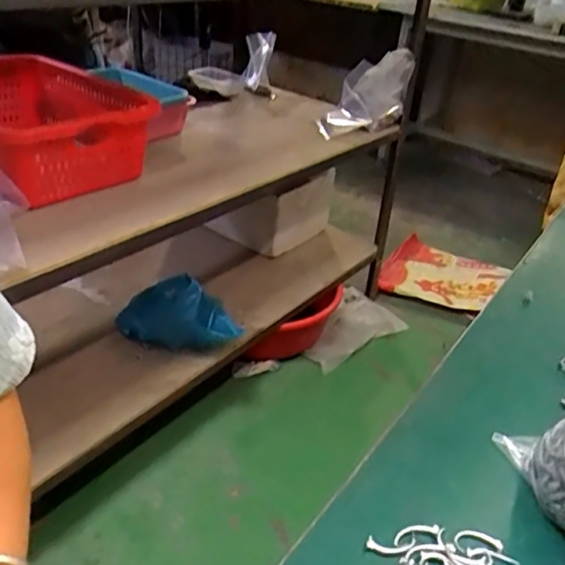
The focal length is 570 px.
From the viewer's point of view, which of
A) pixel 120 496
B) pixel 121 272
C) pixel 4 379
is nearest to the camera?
pixel 4 379

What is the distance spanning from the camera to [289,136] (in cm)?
138.2

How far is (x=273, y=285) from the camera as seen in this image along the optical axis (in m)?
1.491

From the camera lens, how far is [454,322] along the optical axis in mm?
1631

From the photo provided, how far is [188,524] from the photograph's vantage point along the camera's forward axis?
3.741ft

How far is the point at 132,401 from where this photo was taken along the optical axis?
1.127 metres

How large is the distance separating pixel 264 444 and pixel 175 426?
0.217 meters

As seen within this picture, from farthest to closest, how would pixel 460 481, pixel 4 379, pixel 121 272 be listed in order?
pixel 121 272 → pixel 460 481 → pixel 4 379

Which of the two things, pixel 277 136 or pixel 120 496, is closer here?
pixel 120 496

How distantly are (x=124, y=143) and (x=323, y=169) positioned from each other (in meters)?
0.584

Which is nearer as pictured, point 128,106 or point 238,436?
point 128,106

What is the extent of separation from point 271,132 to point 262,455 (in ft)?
2.552

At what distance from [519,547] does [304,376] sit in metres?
1.150

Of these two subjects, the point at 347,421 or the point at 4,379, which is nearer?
the point at 4,379

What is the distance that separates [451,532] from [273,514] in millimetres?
940

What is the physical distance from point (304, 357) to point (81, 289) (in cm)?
59.7

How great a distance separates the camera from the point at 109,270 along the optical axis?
1.433 metres

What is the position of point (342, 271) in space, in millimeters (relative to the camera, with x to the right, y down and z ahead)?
(160, -30, 1523)

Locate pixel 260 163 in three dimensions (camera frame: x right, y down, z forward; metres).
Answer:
(-0.045, -0.251, 1.200)

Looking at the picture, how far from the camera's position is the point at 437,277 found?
1799 millimetres

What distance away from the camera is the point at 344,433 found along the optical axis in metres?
1.359

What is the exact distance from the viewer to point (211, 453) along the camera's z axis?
131.3 cm

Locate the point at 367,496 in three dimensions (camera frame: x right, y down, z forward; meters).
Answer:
(0.057, 0.142, 0.380)
